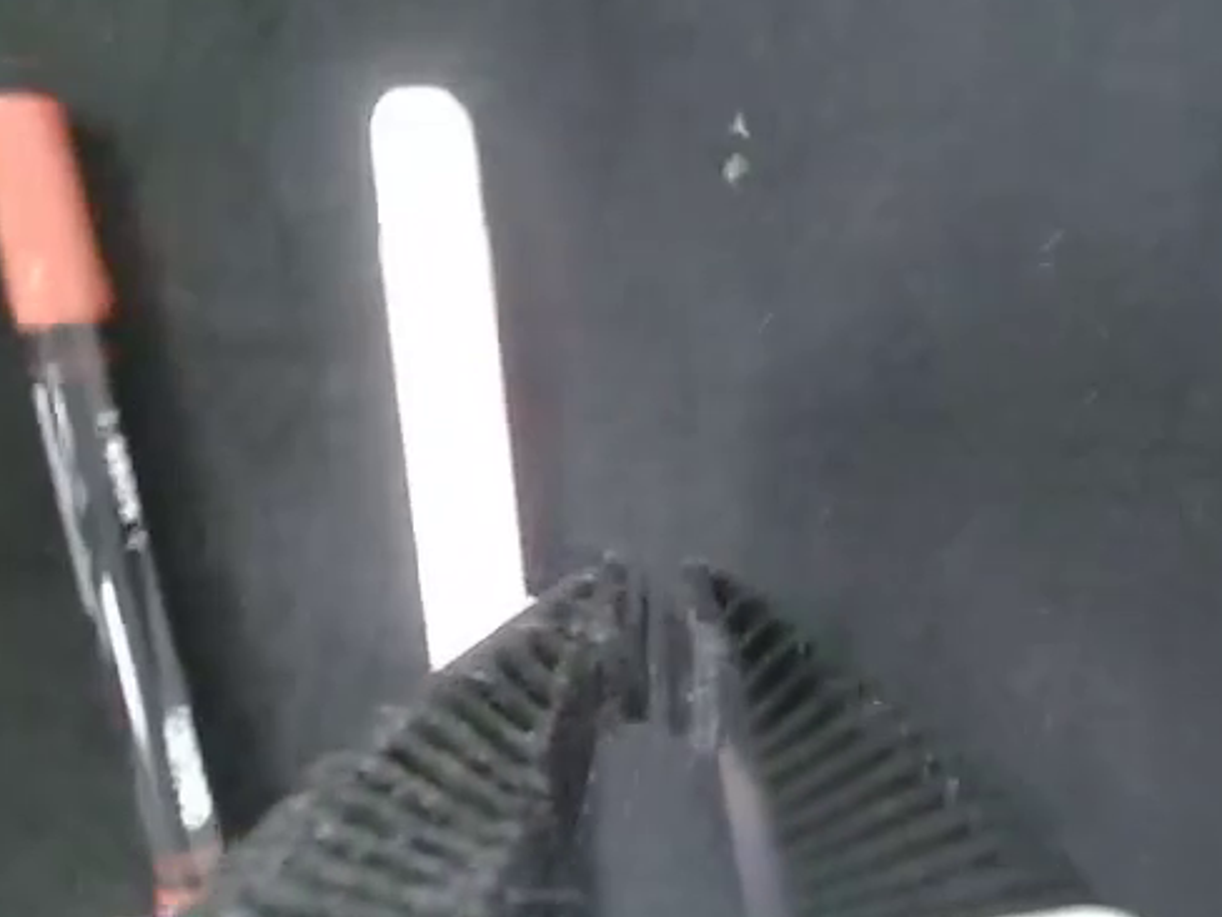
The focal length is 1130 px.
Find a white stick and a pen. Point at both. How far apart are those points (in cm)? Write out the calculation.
White stick: pixel (451, 364), depth ≈ 13.9 cm
Pen: pixel (88, 467), depth ≈ 13.6 cm
Gap across the image ≈ 4.4 cm
Depth gap = 13.9 − 13.6 = 0.3 cm
Straight-line distance = √(gap across the image² + depth gap²) = √(4.4² + 0.3²) = 4.4 cm
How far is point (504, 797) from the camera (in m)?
0.095
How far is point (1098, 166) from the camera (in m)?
0.135
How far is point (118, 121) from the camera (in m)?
0.134
